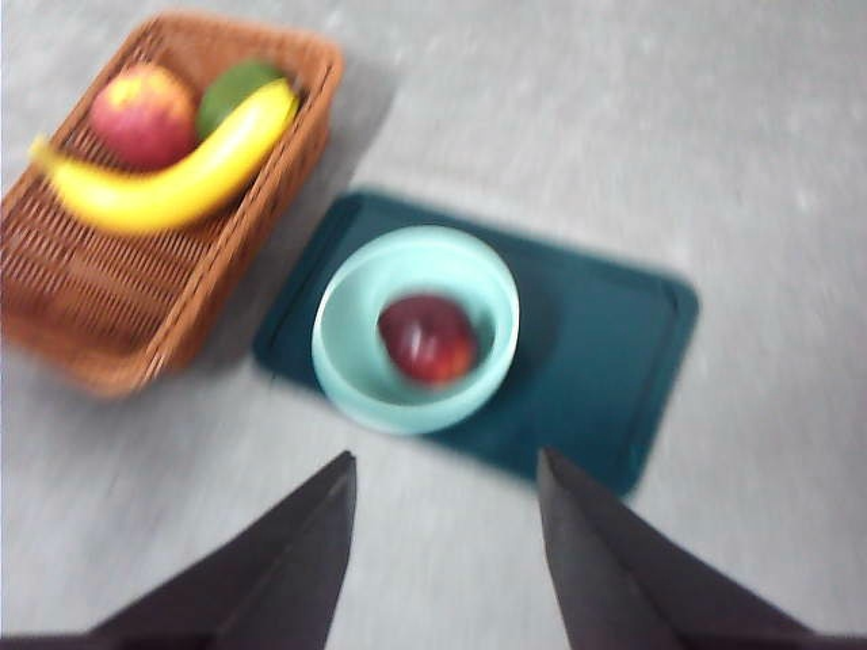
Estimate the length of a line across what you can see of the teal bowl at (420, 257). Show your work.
Real size ≈ 11.9 cm
Opposite edges: (320, 305), (512, 353)
Size in the image = √((512 - 320)² + (353 - 305)²) = 198 px
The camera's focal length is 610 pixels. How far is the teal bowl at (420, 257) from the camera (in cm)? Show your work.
Distance = focal length · real size / size in the image = 610 · 11.9 / 198 = 36.7 cm
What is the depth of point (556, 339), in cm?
39.2
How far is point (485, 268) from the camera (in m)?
0.355
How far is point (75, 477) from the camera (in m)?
0.413
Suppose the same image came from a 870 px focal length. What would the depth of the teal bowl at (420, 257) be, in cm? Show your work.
Distance = focal length · real size / size in the image = 870 · 11.9 / 198 = 52.3 cm
